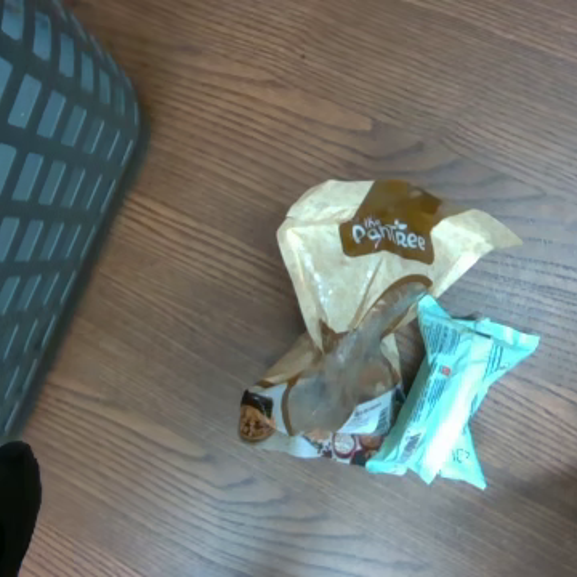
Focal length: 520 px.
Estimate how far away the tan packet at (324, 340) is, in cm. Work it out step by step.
Physical span ≈ 18.6 cm
Edges: (254, 443), (427, 192)
Span in pixels = √((427 − 254)² + (443 − 192)²) = 305 px
Depth = focal length × physical span ÷ span in pixels = 520 × 18.6 ÷ 305 = 31.7 cm
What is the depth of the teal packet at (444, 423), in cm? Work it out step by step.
Physical span ≈ 11.1 cm
Edges: (426, 481), (479, 321)
Span in pixels = √((479 − 426)² + (481 − 321)²) = 169 px
Depth = focal length × physical span ÷ span in pixels = 520 × 11.1 ÷ 169 = 34.2 cm
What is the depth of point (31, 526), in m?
0.095
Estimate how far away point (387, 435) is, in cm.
34.6
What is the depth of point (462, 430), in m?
0.327
